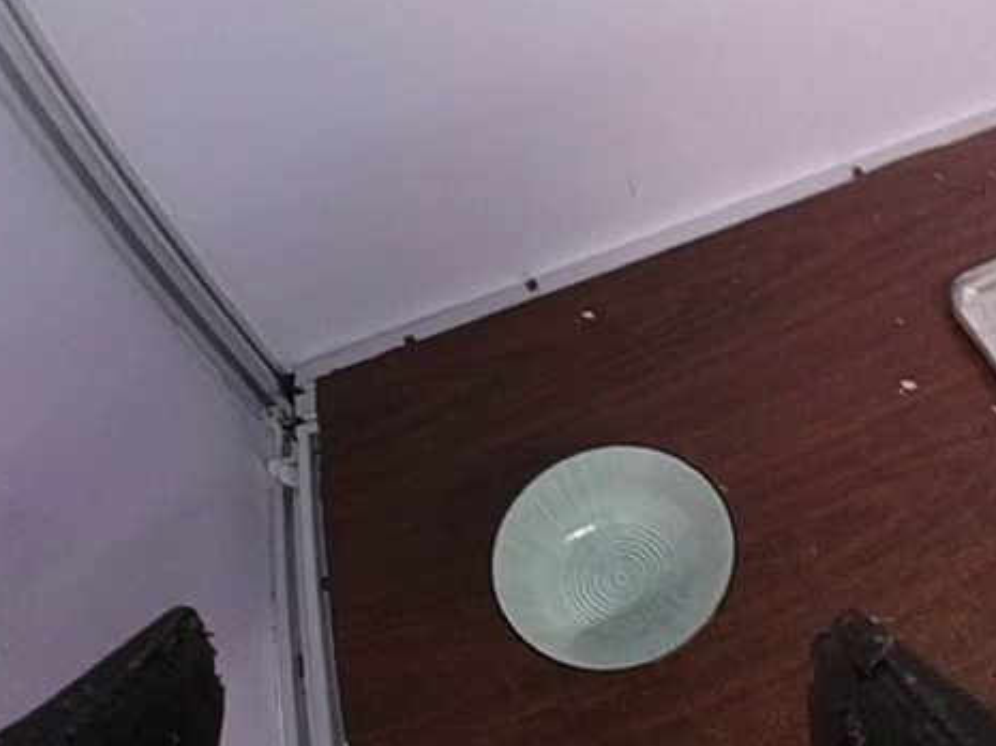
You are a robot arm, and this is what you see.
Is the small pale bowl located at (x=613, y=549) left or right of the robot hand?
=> Easy: right.
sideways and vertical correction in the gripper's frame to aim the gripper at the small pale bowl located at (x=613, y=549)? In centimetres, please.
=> It's 5.0cm right and 17.1cm down in the gripper's frame.
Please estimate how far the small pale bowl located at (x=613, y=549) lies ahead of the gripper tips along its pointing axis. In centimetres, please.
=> 19.2cm ahead.
